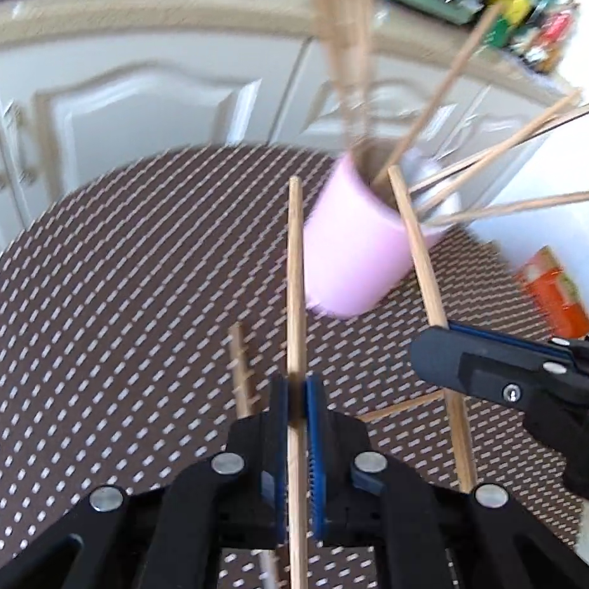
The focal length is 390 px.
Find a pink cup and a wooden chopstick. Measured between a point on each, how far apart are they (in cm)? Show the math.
Pink cup: pixel (357, 254), depth ≈ 23.6 cm
Wooden chopstick: pixel (459, 219), depth ≈ 21.0 cm
Difference in the image plane ≈ 6.1 cm
Depth difference = 23.6 − 21.0 = 2.6 cm
Total distance = √(difference in the image plane² + depth difference²) = √(6.1² + 2.6²) = 6.6 cm
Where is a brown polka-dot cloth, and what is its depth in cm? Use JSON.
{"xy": [86, 368], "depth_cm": 21.5}
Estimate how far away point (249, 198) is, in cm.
32.5
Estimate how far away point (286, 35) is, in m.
0.419
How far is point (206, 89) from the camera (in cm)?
46.1
